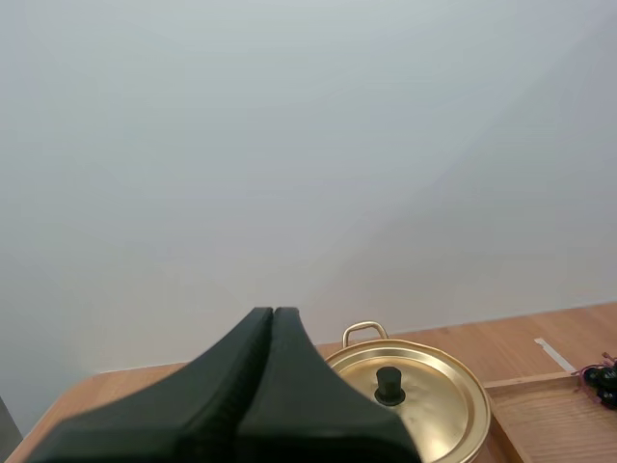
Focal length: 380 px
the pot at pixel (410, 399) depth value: 13.2 inches
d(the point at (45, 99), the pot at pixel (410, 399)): 20.1 inches
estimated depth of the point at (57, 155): 17.8 inches
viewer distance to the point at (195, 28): 16.3 inches
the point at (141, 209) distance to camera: 18.9 inches
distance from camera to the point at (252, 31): 16.5 inches
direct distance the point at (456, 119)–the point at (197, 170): 12.9 inches
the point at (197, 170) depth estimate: 18.3 inches
